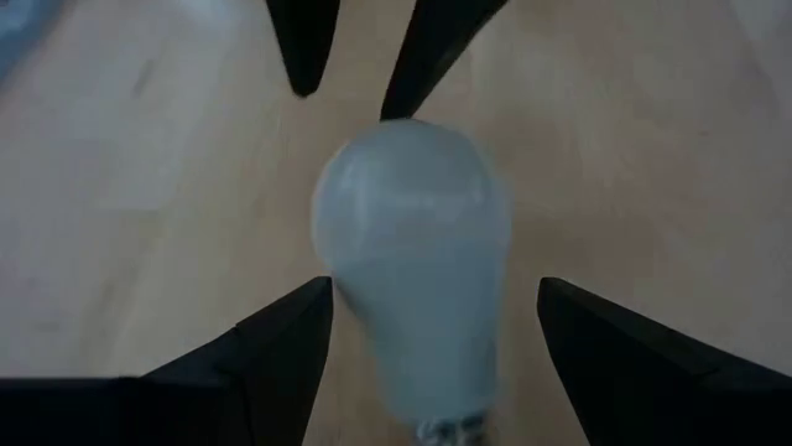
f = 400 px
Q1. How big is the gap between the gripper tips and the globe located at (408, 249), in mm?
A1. About 15 millimetres

